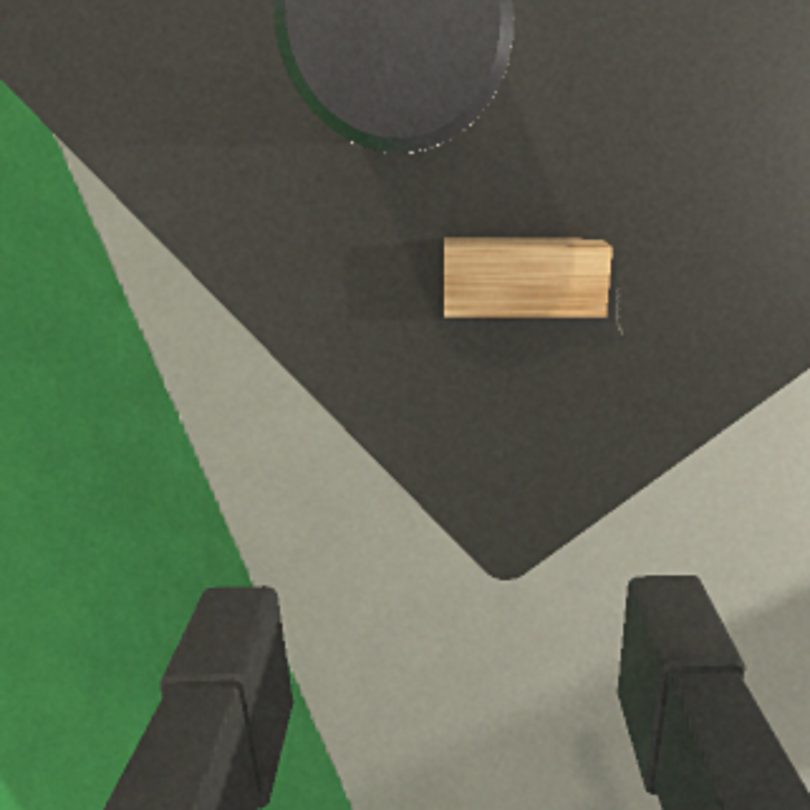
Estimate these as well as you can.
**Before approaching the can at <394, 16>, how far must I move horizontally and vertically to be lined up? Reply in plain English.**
Adjust 1 cm to the left and 9 cm up.

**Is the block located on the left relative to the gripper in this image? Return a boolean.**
False

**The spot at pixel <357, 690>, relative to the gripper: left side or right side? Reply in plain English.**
Left, judging by the image.

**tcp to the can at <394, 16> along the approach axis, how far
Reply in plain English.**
That'd be 16 cm.

